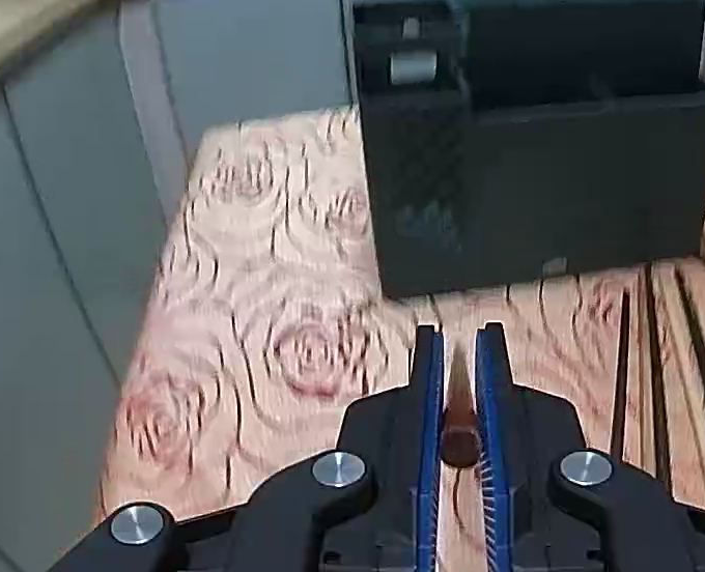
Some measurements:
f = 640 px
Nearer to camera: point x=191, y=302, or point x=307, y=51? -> point x=191, y=302
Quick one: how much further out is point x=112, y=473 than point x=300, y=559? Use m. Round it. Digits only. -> 0.23
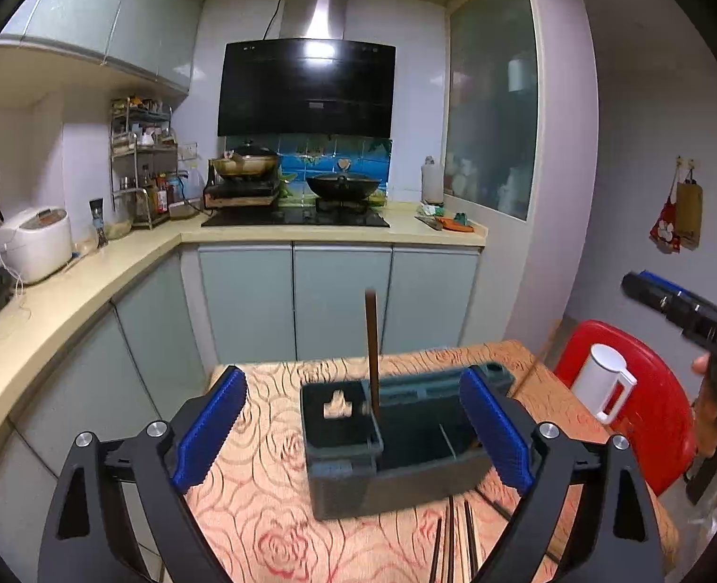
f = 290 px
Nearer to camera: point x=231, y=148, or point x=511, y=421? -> point x=511, y=421
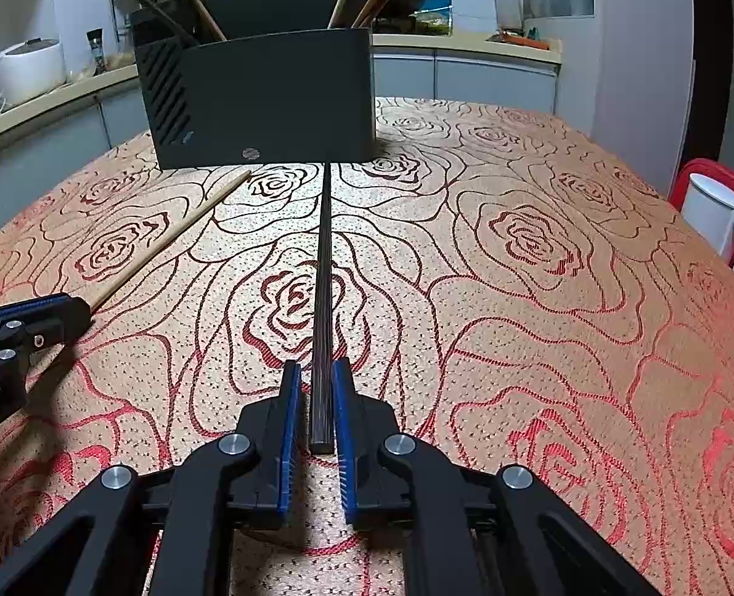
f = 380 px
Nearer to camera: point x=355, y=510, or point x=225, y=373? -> point x=355, y=510
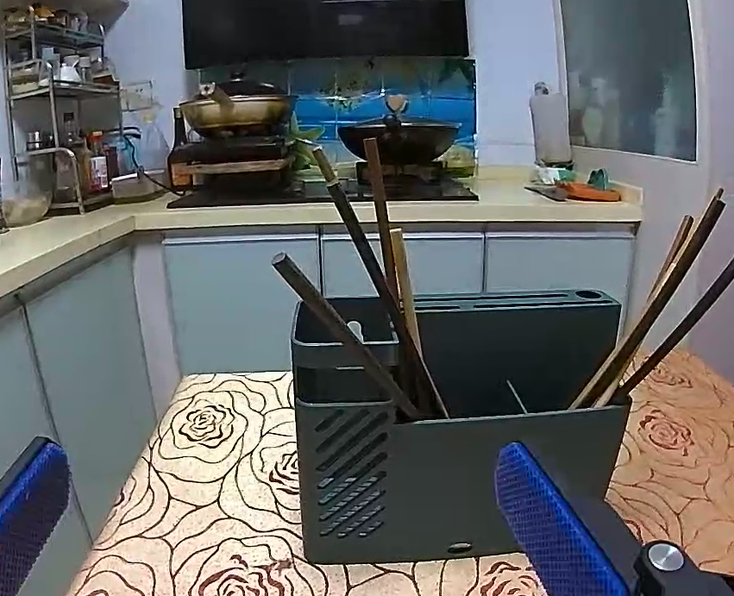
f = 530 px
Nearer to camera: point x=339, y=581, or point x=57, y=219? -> point x=339, y=581
